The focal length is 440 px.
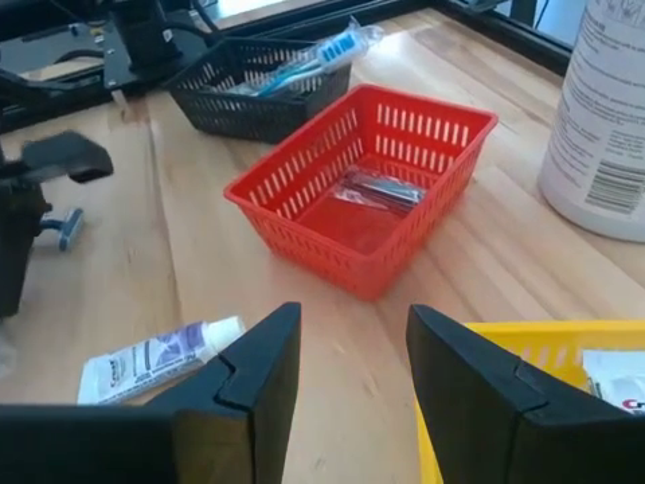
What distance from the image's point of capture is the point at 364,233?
0.30 metres

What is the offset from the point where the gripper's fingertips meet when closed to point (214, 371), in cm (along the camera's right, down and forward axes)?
(-2.7, 0.1, -4.1)

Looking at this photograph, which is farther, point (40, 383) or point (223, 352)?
point (40, 383)

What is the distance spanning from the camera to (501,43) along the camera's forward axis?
1.560 ft

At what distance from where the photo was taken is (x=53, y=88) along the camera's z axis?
1.629 ft

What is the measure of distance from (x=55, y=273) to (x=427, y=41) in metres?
0.45

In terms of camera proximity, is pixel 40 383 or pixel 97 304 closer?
pixel 40 383

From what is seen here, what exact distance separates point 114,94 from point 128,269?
27.7 cm

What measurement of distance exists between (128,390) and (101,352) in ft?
0.14

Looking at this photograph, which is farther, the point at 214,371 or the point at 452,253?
the point at 452,253

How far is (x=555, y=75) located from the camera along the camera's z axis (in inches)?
16.40

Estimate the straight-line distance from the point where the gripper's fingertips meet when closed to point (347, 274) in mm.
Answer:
134

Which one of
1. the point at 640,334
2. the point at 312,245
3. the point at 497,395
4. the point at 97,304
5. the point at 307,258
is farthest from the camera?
the point at 97,304

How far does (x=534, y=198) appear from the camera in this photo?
305 mm

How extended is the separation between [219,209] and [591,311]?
0.26 meters

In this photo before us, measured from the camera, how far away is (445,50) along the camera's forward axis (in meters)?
0.48

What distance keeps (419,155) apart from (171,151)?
235 millimetres

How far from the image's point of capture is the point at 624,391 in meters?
0.17

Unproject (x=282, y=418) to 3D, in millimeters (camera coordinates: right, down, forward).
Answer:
(-7, 33, 81)

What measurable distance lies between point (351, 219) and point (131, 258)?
16.4 cm

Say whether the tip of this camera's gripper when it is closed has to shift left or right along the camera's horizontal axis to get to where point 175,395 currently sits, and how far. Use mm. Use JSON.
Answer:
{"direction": "left", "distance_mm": 31}

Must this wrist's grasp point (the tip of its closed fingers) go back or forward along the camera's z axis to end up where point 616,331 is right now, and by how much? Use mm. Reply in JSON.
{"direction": "forward", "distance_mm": 62}

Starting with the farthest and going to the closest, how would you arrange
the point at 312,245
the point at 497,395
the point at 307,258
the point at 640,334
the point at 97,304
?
the point at 97,304, the point at 307,258, the point at 312,245, the point at 640,334, the point at 497,395

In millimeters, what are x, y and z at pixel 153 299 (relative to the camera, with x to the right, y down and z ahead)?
(-112, 38, 289)

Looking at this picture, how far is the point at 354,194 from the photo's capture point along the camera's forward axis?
1.077 feet

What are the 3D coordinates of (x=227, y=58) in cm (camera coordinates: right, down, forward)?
(-10.2, -19.7, 46.8)

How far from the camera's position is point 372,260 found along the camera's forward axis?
0.21 metres
